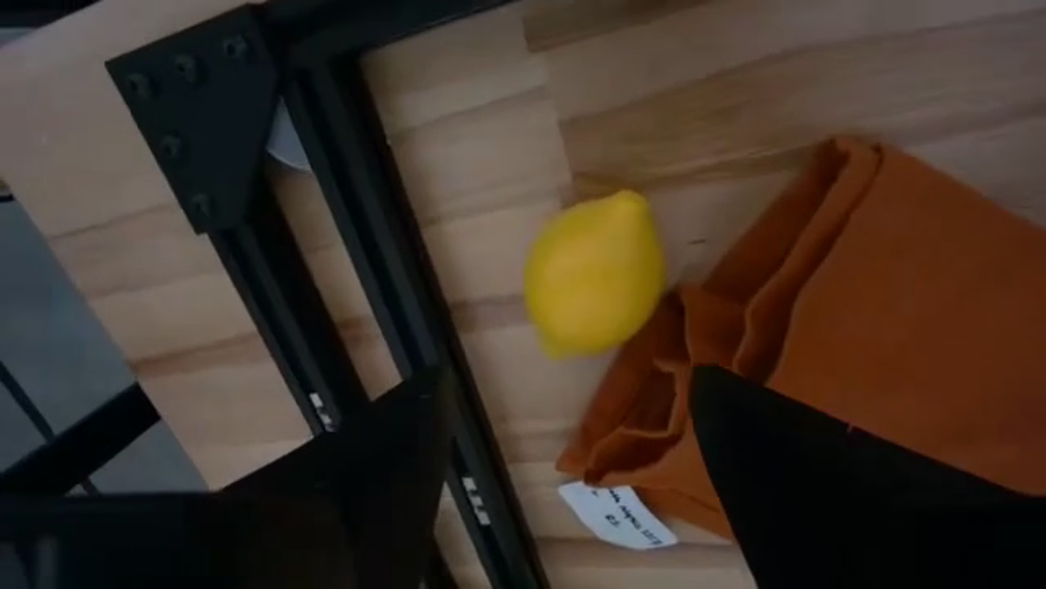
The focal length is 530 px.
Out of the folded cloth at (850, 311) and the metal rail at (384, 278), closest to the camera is the folded cloth.
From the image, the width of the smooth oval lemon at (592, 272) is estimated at 43 mm.
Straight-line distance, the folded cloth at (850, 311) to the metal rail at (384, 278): 150 mm.
